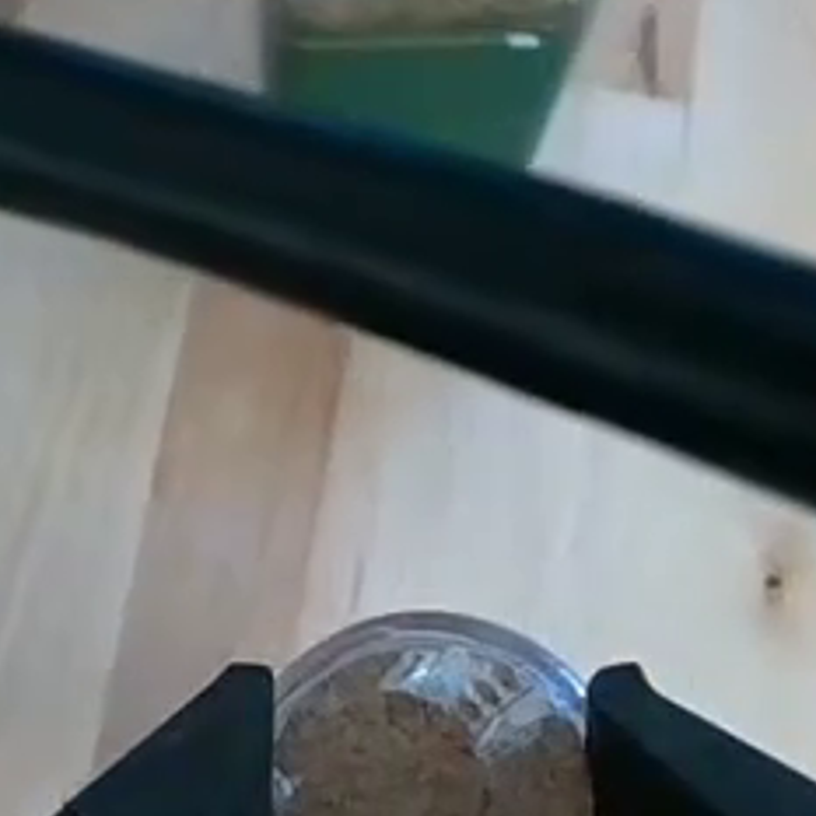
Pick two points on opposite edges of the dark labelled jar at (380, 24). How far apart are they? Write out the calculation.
True size ≈ 3.9 cm
Edges: (267, 24), (586, 24)
Apparent size = 586 − 267 = 319 px
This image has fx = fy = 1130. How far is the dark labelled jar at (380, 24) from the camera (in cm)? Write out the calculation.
Depth = focal length × true size / apparent size = 1130 × 3.9 / 319 = 13.8 cm
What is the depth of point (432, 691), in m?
0.105
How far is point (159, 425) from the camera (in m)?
0.201
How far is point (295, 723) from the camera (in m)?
0.106
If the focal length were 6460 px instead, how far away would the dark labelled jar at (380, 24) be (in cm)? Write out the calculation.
Depth = focal length × true size / apparent size = 6460 × 3.9 / 319 = 79.0 cm
